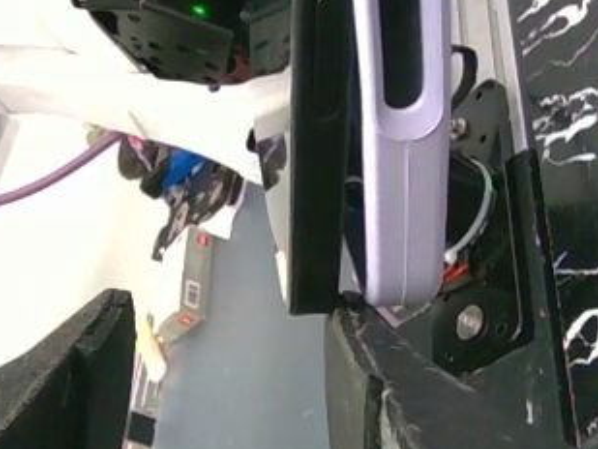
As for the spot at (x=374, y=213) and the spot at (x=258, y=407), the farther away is the spot at (x=258, y=407).
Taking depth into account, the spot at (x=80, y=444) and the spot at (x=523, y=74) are 48.3 centimeters apart.
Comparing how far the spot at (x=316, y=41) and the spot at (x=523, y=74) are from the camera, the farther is the spot at (x=523, y=74).
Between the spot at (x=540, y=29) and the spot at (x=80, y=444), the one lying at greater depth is the spot at (x=540, y=29).
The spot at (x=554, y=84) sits 50.8 centimeters from the camera.
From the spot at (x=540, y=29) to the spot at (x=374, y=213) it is 47.0 centimeters.
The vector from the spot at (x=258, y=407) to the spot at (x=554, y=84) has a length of 33.6 centimeters.
